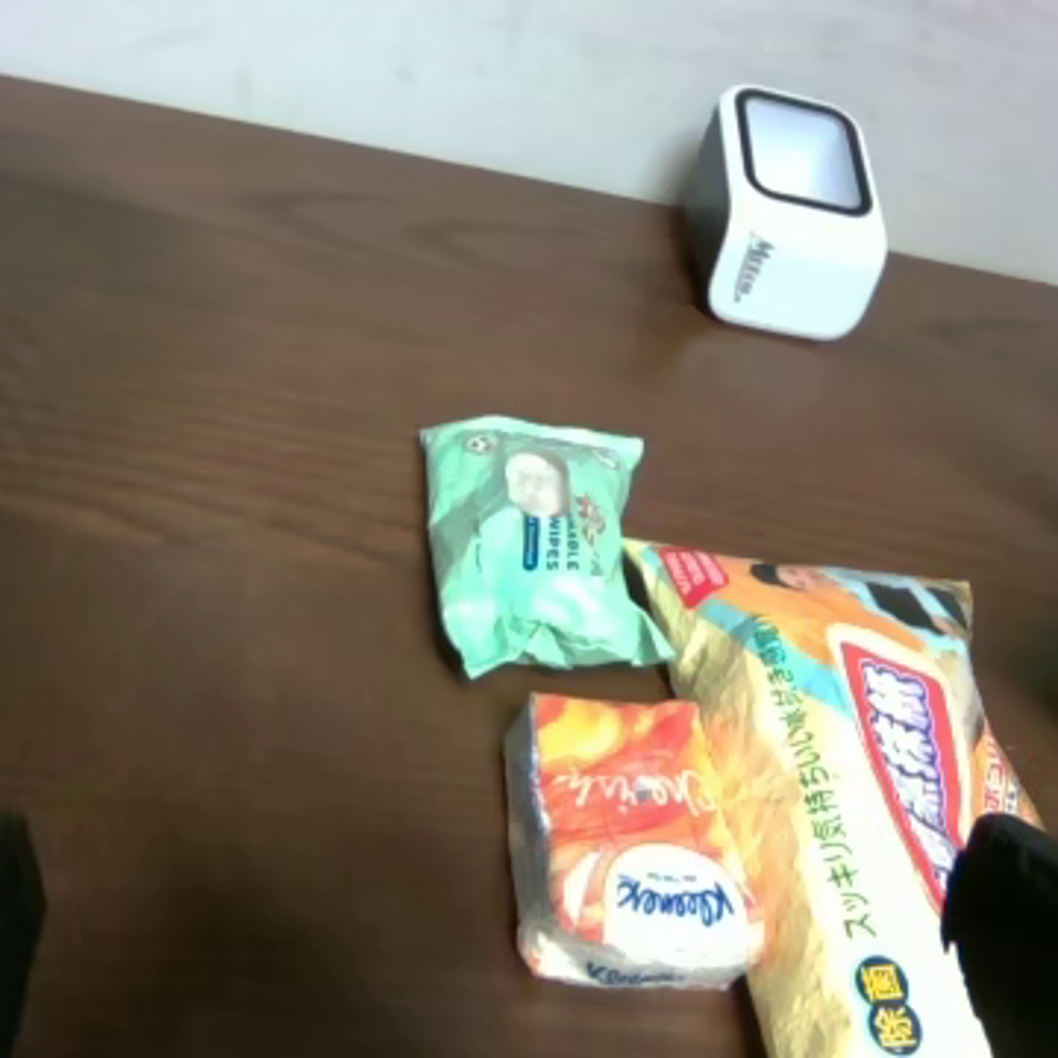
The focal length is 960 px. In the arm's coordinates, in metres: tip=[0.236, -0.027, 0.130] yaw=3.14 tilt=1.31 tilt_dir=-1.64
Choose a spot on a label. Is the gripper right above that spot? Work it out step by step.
Label: pixel (695, 571)
Where the gripper would land: below the image
Gap right in the image ≈ 0.098 m
Gap up in the image ≈ 0.176 m
Image right, in the arm's axes = (cos(yaw), sin(yaw)) = (cos(3.14), sin(3.14)) = (-1.000, 0.002)
Image up, in the arm's axes = (-sin(yaw), cos(yaw)) = (-0.002, -1.000)
Move = gap right · image right + gap up · image up = 0.098 · (-1.000, 0.002) + 0.176 · (-0.002, -1.000) = (-0.098, -0.176) m
Target = tip + move = (0.236, -0.027) + (-0.098, -0.176) = (0.138, -0.203) m
Distance to move = √((-0.098)² + (-0.176)²) = 0.201 m
Lined up (within 0.02 m)? 0.201 ≥ 0.02, so no
